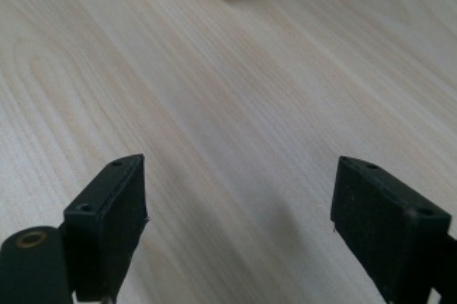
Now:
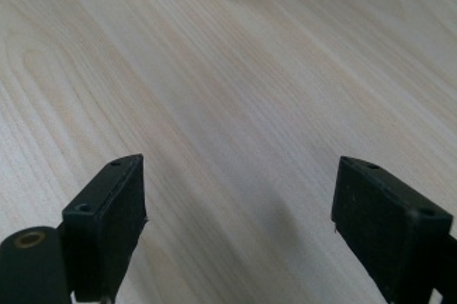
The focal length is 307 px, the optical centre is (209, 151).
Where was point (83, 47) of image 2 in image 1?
[89, 53]
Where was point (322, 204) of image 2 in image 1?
[326, 210]
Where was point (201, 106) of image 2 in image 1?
[205, 111]
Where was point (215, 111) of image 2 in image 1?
[219, 117]
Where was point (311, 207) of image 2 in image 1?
[315, 213]
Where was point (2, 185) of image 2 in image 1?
[7, 189]
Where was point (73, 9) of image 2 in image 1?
[80, 16]
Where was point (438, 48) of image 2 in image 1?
[443, 53]
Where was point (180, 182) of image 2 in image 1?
[183, 187]
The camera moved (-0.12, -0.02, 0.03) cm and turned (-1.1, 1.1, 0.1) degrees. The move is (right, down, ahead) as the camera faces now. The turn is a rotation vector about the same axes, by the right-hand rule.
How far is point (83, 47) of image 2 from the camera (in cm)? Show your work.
In image 1: (89, 53)
Lens distortion: small
With the camera's turn undone = (89, 53) rotated by (1.1, -1.1, -0.1) degrees = (81, 46)
Disparity in x = 81 - 83 = -2 px, too small to triangulate
Depth by eye ≈ 14.7 cm
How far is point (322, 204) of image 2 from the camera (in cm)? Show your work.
In image 1: (326, 210)
Lens distortion: small
With the camera's turn undone = (326, 210) rotated by (1.1, -1.1, -0.1) degrees = (319, 203)
Disparity in x = 319 - 322 = -3 px, too small to triangulate
Depth by eye ≈ 13.0 cm
